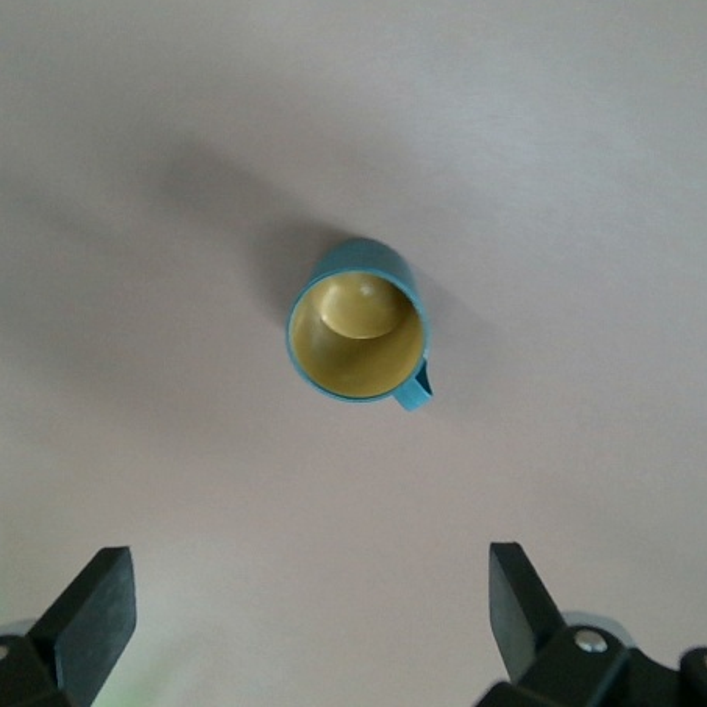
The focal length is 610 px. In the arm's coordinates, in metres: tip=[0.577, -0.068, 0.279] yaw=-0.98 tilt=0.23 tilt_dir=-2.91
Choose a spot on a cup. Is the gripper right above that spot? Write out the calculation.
Cup: at (356, 328)
Going straight down, the gripper lands at: (363, 292)
Gap right in the picture: about -0.006 m
Gap up in the picture: about -0.026 m
Picture right, in the arm's axes = (cos(yaw), sin(yaw)) = (cos(-0.98), sin(-0.98)) = (0.557, -0.830)
Picture up, in the arm's axes = (-sin(yaw), cos(yaw)) = (0.830, 0.557)
Move = gap right * picture right + gap up * picture up = -0.006 * (0.557, -0.830) + (-0.026) * (0.830, 0.557) = (-0.025, -0.010) m
Goal = tip + move = (0.577, -0.068) + (-0.025, -0.010) = (0.552, -0.078) m
Distance to move = sqrt((-0.025)^2 + (-0.010)^2) = 0.027 m
Lined up (within 0.02 m)? 0.027 >= 0.02, so no
